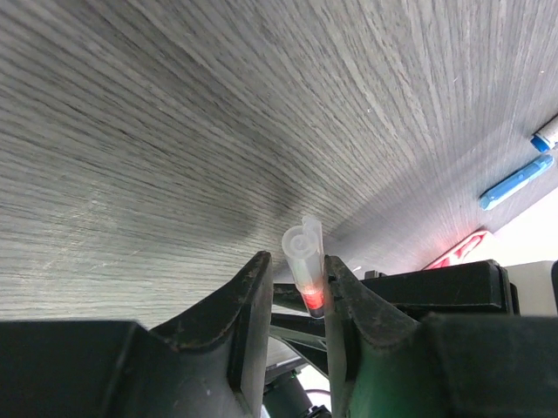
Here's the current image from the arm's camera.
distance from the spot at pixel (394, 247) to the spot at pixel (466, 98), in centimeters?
18.3 centimeters
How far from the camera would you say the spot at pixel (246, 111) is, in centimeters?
9.6 centimeters
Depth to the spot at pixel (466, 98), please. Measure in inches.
6.2 inches
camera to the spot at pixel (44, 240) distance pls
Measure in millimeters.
96 millimeters
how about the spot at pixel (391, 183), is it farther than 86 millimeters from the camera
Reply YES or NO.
YES
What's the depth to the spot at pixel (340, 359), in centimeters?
7.9 centimeters
